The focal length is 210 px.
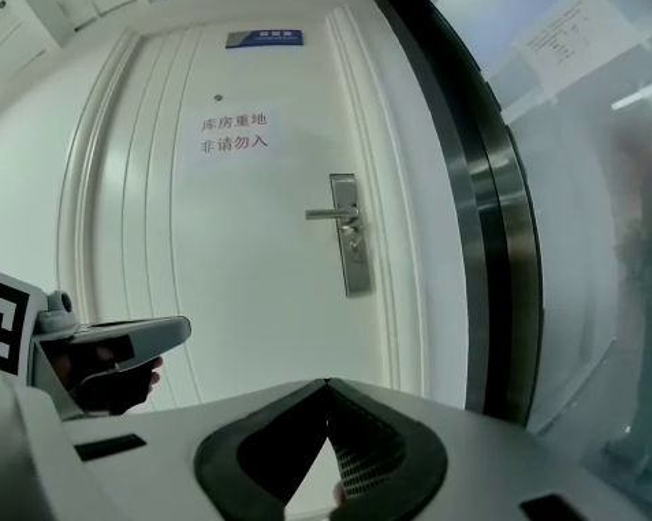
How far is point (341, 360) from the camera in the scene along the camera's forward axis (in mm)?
505

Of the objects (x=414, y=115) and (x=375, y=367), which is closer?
(x=375, y=367)

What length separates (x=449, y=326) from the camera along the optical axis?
0.54 metres

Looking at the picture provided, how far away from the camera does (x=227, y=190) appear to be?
0.49 m

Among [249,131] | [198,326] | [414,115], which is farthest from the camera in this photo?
[414,115]

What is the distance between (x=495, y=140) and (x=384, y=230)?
0.49 meters

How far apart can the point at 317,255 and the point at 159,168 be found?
0.50 m

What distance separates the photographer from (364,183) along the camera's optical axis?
1.794 feet

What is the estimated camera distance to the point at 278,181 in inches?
20.57

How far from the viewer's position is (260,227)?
50.3cm

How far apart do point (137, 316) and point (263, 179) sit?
19.24 inches

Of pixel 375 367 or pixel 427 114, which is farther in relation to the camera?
pixel 427 114

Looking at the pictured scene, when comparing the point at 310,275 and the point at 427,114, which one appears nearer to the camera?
the point at 310,275

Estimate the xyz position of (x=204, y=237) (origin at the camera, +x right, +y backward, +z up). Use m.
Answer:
(-0.301, -0.472, 0.062)

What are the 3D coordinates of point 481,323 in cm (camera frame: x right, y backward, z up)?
(47.3, -51.9, -18.2)

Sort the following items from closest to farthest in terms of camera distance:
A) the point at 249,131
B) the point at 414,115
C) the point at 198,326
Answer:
the point at 198,326 < the point at 249,131 < the point at 414,115

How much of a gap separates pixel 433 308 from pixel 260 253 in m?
0.49

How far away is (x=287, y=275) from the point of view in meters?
0.50

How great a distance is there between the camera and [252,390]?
0.45 metres

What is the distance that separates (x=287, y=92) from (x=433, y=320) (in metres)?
0.81

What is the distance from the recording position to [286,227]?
516 millimetres

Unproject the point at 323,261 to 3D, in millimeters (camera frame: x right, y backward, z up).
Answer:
(-7, -526, -3)

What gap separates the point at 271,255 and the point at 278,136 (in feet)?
1.10
